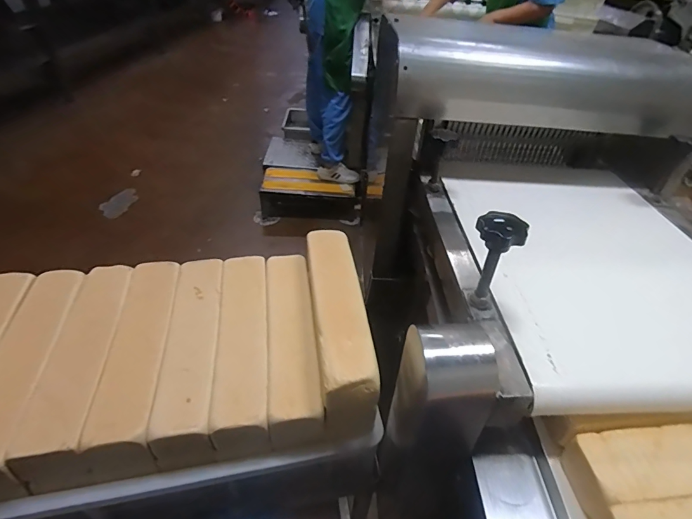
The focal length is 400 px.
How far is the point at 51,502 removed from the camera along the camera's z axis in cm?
52.7

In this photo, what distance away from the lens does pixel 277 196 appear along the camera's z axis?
7.386 ft

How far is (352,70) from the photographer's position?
187.9cm

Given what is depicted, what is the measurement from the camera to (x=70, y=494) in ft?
1.77

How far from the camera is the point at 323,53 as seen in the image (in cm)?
198.4

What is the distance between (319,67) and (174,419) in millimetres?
1908

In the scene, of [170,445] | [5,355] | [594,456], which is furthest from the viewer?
[5,355]

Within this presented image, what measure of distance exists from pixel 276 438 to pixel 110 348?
0.956 feet

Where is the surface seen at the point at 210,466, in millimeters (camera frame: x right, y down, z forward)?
(-189, 290, 568)

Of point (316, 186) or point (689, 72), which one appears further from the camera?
point (316, 186)

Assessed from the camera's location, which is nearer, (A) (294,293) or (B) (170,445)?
(B) (170,445)

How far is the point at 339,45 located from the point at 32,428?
188.6cm

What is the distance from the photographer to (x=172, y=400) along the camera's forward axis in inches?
21.93

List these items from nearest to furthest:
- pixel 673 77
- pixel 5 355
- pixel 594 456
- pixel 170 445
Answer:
pixel 594 456 → pixel 170 445 → pixel 5 355 → pixel 673 77

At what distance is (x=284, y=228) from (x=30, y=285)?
1509mm

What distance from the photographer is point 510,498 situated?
1.426 feet

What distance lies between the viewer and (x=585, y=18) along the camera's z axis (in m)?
2.17

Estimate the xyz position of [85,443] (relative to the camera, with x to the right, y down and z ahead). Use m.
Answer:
(-0.317, 0.226, 0.504)

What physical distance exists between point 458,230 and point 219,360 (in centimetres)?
43.2

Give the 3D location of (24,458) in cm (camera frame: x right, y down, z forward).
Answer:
(-38.1, 23.7, 49.6)

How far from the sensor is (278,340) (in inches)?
25.21

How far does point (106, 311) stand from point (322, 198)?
5.347 ft

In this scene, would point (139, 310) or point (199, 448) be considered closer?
point (199, 448)
